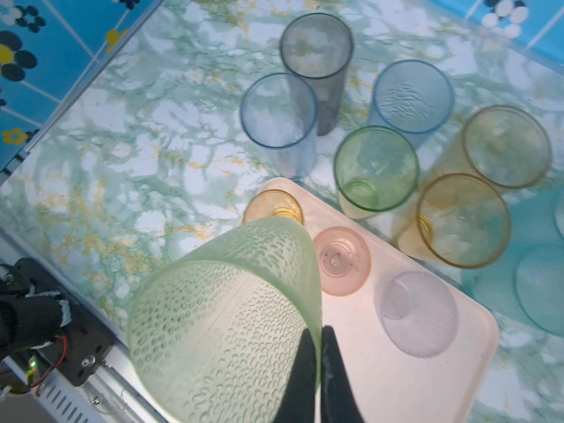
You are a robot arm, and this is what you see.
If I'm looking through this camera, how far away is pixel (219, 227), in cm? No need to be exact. 39
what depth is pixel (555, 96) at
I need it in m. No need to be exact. 0.32
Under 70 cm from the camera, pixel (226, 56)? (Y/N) Y
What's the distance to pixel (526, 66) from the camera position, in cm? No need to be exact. 34
